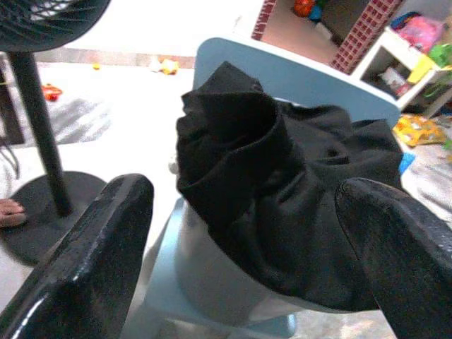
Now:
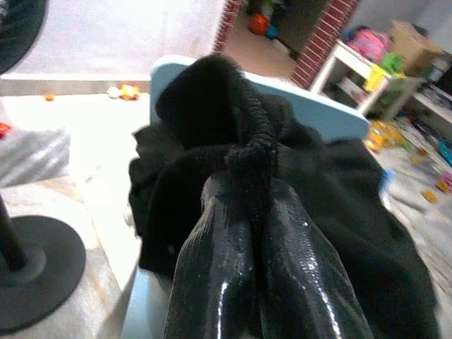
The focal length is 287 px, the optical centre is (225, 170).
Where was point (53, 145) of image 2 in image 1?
[97, 111]
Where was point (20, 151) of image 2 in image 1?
[70, 114]
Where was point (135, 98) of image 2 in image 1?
[174, 73]
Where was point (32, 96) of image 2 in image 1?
[82, 64]
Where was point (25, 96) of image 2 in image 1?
[76, 64]
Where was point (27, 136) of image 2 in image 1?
[76, 101]
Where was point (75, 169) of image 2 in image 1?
[118, 134]
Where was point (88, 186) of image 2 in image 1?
[127, 151]
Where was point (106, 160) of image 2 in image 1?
[144, 129]
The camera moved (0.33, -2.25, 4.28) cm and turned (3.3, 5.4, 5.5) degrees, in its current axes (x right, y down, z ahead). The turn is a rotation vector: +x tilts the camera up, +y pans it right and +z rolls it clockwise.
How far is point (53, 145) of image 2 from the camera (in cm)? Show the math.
Same point in image 1: (97, 111)
Lens distortion: small
Without the rotation = (97, 111) rotated by (-3.3, -5.4, -5.5) degrees = (60, 140)
Parallax in x = 60 - 53 = 7 px, too small to triangulate
Estimated depth ≈ 98.8 cm
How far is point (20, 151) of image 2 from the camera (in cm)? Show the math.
Same point in image 1: (70, 114)
Lens distortion: small
Without the rotation = (70, 114) rotated by (-3.3, -5.4, -5.5) degrees = (30, 145)
Parallax in x = 30 - 20 = 10 px
Pixels from centre = 30 - 225 = -195 px
Depth = (focal length * move right - pixels from centre * move ahead) / parallax = (287 * 0.33 - (-195) * 4.28) / 10 = (94.71 - (-834.6)) / 10 = 929.31 / 10 = 92.9 cm
